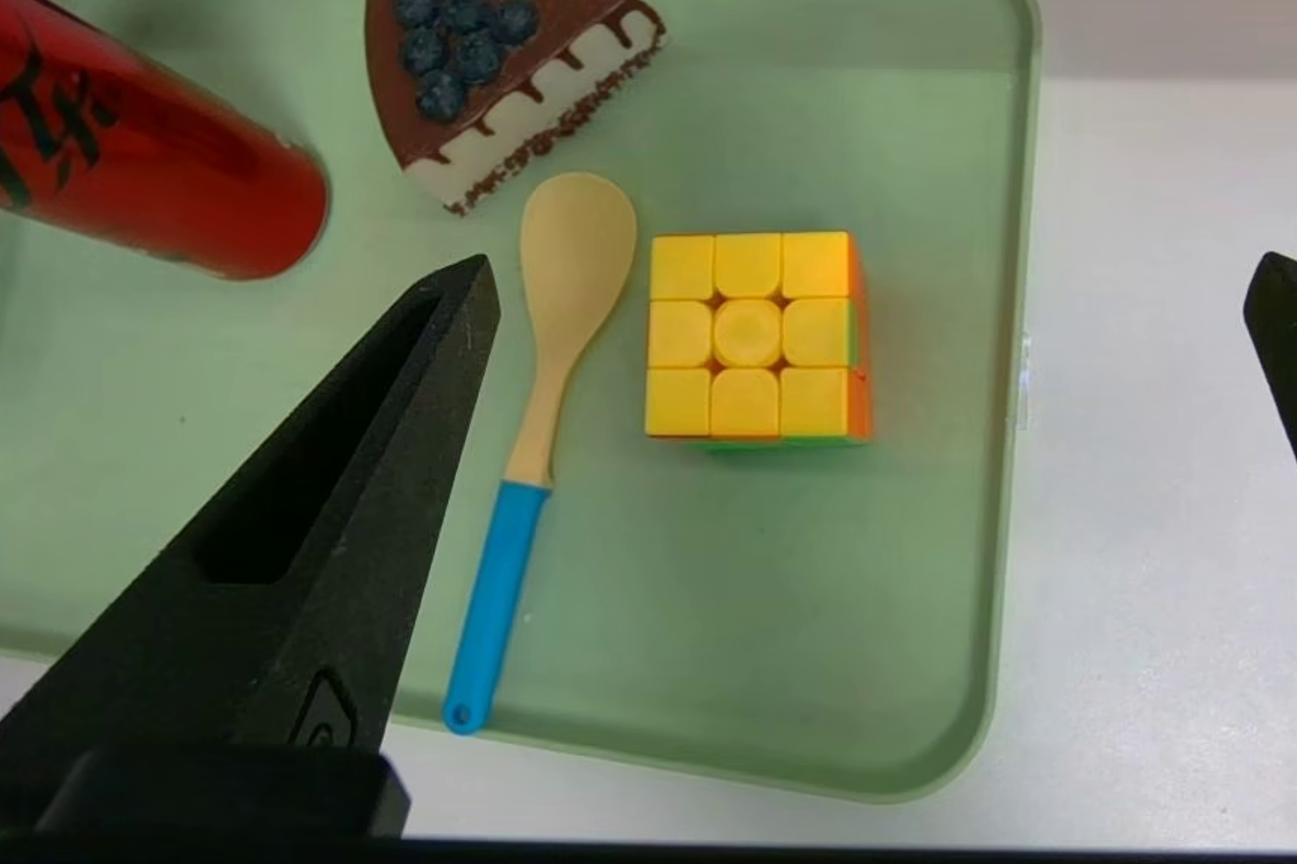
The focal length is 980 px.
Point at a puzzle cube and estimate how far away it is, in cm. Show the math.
Pixel: (759, 312)
Edges: (647, 343), (865, 337)
Size in the image = √((865 - 647)² + (343 - 337)²) = 218 px
Actual size ≈ 5.9 cm
Depth = focal length · actual size / size in the image = 980 · 5.9 / 218 = 26.5 cm
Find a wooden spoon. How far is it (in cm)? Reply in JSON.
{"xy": [578, 214], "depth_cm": 32.6}
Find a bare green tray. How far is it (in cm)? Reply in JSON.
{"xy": [759, 625], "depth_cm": 30.3}
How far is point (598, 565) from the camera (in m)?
0.315
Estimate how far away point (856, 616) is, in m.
0.298
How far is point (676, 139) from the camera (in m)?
0.334
